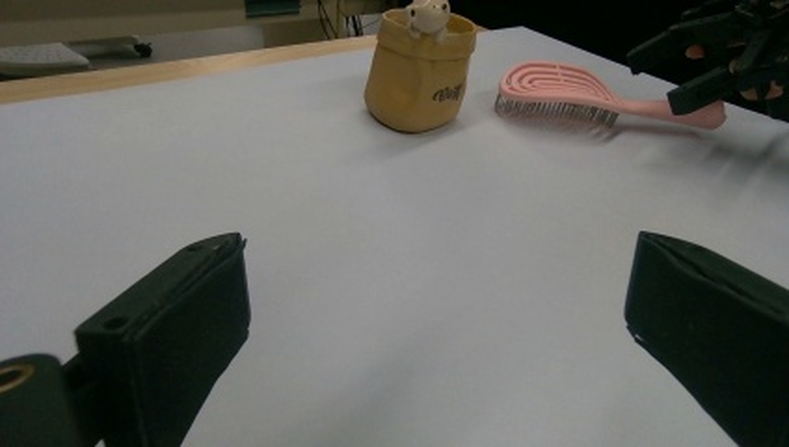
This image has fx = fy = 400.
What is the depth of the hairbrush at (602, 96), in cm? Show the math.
Real size: about 22.0 cm
Edge pixels: (499, 85), (725, 110)
Size in pixels = sqrt((725 - 499)^2 + (110 - 85)^2) = 227 px
Depth = focal length * real size / size in pixels = 400 * 22.0 / 227 = 38.8 cm
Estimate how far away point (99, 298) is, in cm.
17.3
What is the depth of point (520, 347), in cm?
18.4
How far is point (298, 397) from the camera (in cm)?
15.3
